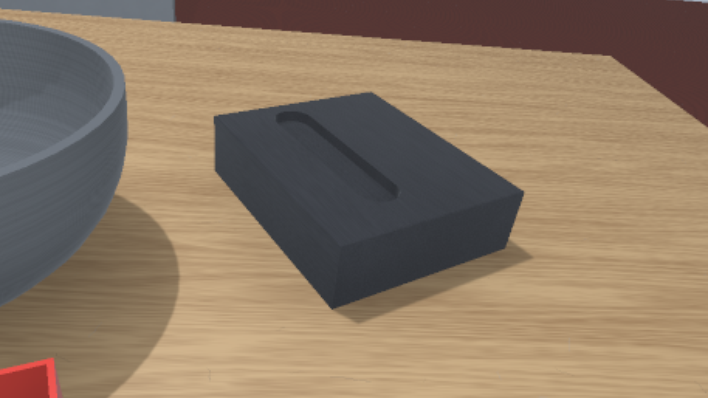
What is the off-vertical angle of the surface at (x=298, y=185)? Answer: 89°
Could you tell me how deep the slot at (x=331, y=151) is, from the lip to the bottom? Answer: 0.005 meters
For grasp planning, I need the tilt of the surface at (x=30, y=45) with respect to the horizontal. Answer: 89°
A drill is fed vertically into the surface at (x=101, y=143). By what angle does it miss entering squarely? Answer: 89°
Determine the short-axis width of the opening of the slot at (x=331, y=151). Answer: 0.019 meters
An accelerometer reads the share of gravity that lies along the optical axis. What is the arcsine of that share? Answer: 32°
